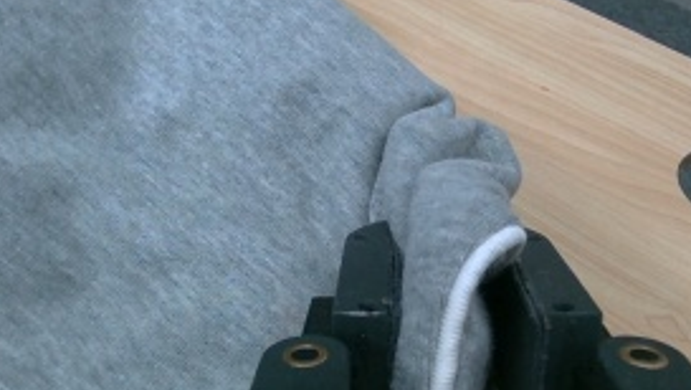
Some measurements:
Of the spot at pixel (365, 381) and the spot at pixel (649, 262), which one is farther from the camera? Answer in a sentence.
I'd go with the spot at pixel (649, 262).
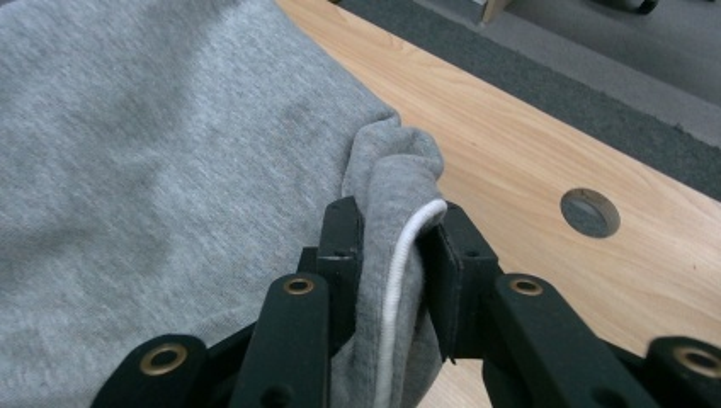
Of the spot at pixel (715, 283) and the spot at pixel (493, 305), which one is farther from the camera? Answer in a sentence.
I'd go with the spot at pixel (715, 283).
